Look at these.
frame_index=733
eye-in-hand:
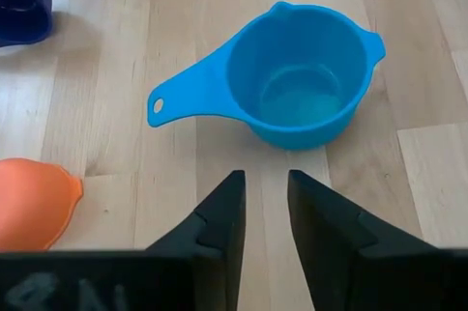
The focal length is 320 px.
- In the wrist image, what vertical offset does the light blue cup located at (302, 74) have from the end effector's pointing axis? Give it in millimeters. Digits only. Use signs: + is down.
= -17
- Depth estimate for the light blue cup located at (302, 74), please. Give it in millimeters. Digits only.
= 232
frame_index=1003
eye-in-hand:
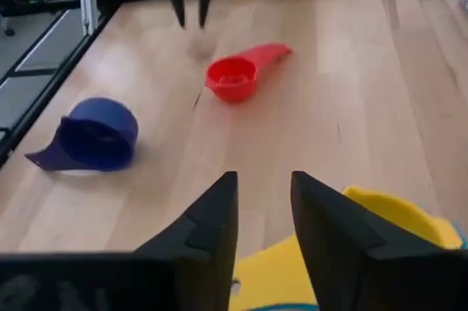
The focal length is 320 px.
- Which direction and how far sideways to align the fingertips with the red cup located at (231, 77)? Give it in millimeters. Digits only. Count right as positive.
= -20
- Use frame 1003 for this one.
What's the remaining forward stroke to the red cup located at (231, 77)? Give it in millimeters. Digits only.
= 287
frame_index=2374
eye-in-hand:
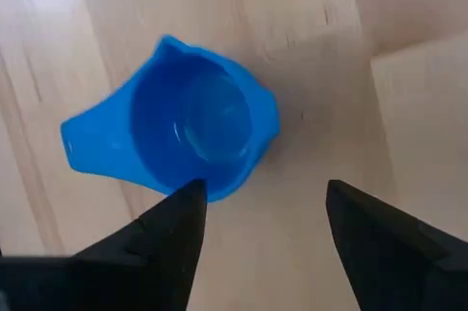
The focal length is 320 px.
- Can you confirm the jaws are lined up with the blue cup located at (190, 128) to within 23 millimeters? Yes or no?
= no
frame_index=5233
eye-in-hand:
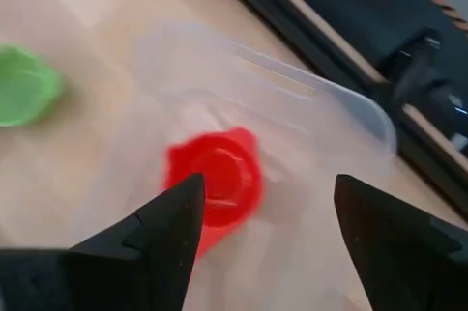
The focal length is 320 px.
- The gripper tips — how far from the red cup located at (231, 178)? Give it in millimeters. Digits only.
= 77
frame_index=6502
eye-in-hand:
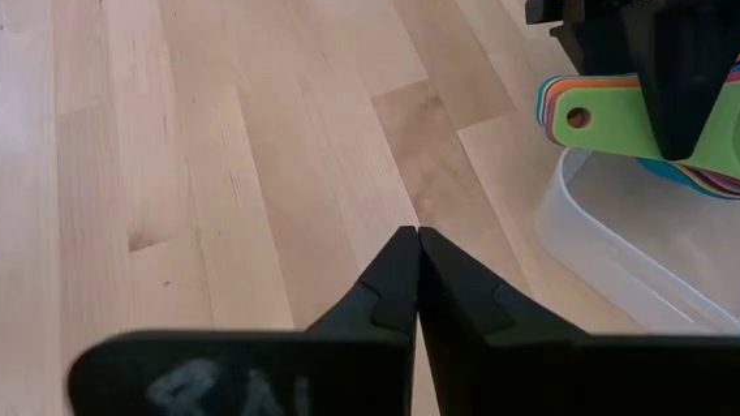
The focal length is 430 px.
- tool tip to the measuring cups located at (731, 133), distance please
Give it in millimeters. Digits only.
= 169
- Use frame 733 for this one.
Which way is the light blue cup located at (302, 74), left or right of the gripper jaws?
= right
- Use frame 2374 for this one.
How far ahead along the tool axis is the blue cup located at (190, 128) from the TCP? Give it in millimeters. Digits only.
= 46
